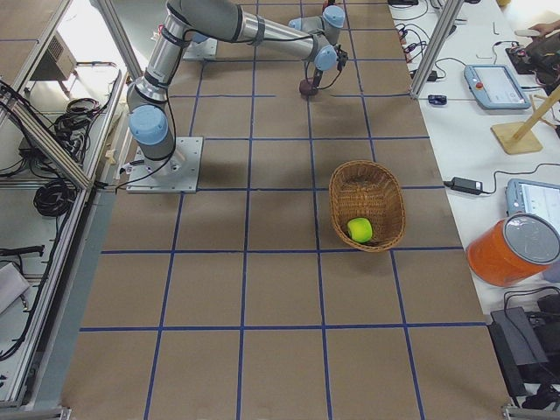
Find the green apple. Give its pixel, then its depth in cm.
(360, 229), 99.8 cm
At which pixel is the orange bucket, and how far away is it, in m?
(517, 248), 0.920 m
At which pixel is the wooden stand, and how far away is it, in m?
(515, 138), 1.369 m
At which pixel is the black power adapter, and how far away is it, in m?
(472, 186), 1.246 m
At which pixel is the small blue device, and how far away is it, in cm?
(432, 99), 149.9 cm
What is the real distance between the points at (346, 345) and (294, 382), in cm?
17.6
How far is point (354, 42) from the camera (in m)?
1.625
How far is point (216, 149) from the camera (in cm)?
127.6
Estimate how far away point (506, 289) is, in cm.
106.6
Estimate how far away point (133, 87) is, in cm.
107.9
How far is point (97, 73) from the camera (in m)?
2.487
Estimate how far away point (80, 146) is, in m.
2.080
